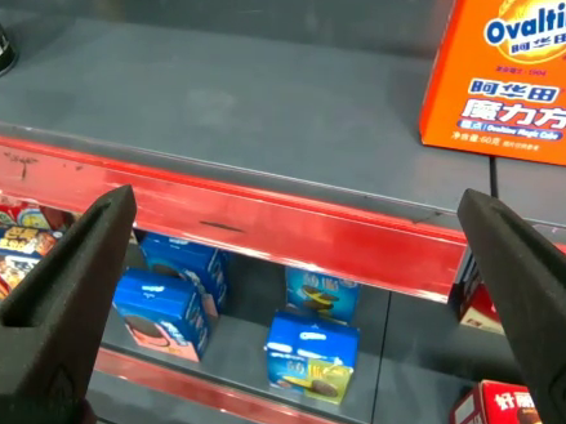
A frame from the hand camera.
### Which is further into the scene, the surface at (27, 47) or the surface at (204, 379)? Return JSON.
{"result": "surface at (204, 379)"}

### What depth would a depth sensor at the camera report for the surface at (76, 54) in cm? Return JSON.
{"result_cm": 31.9}

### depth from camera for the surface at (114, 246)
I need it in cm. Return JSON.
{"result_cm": 10.0}

